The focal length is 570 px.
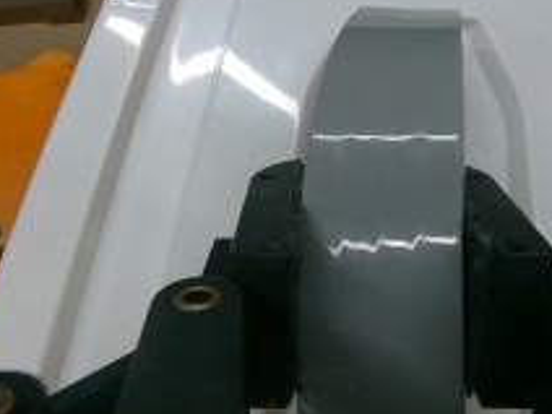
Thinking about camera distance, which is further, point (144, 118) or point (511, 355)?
point (144, 118)

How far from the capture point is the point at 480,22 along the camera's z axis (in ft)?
0.515

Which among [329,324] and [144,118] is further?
[144,118]

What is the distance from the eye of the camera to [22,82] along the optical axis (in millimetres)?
259

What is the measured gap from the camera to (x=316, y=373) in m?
0.081

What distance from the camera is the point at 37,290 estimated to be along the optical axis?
111 mm

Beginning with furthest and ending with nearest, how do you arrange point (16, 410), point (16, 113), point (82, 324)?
point (16, 113)
point (82, 324)
point (16, 410)

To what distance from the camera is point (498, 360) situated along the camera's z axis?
74 mm

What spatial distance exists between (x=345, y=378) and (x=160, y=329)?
2.9 cm

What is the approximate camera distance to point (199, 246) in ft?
0.393

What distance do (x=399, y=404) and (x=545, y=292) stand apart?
0.081 ft

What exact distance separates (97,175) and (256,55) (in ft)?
0.189

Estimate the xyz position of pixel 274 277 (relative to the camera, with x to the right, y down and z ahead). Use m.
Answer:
(0.000, 0.009, 0.074)

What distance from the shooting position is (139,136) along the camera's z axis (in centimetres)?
14.4

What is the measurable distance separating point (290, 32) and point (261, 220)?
9.6 cm

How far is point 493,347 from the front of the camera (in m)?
0.073

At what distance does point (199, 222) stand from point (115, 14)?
0.078m

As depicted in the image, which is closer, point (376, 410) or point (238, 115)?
point (376, 410)

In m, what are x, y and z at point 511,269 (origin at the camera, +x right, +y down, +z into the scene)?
(0.030, 0.008, 0.070)

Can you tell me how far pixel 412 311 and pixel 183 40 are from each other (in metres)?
0.116

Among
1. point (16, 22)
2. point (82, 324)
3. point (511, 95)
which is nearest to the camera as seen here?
point (82, 324)

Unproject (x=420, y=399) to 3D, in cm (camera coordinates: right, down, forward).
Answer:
(2.0, 2.6, 7.7)

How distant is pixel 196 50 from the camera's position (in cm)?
16.1
